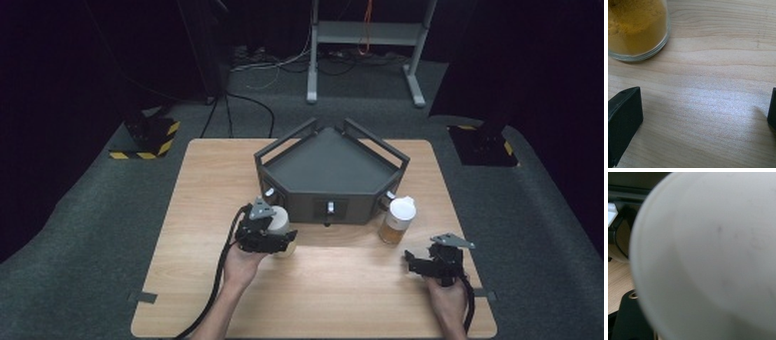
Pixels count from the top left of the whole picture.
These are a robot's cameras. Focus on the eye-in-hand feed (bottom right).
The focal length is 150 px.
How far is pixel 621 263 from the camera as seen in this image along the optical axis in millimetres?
266

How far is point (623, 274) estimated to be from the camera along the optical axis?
0.255 meters

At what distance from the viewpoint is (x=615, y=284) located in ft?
0.806

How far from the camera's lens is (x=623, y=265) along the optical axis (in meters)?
0.265

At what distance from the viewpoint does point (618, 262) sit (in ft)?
0.878

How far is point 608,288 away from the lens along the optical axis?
244mm

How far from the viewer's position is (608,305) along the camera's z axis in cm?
23.0

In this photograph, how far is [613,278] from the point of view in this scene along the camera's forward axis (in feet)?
0.827
